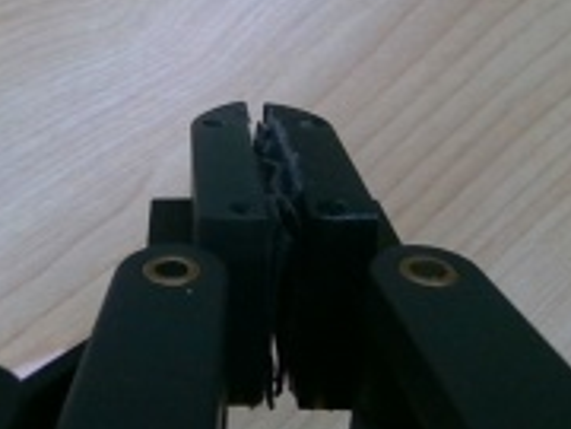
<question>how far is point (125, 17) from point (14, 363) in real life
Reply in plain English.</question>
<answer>Roughly 90 mm.</answer>
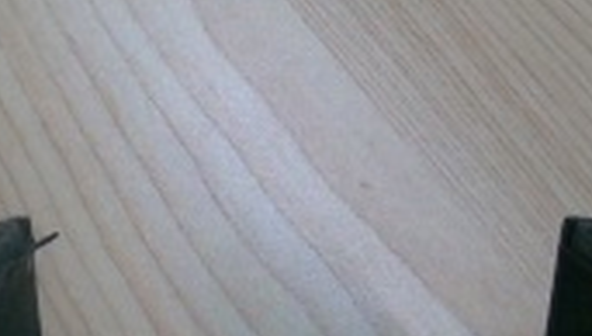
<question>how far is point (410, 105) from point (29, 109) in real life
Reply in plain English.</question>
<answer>Roughly 84 mm.</answer>
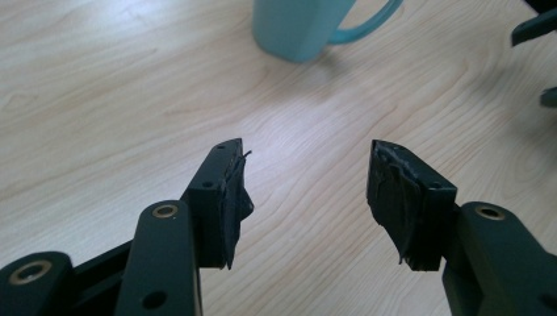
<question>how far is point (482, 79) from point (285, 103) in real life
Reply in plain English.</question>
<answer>Roughly 257 mm.</answer>
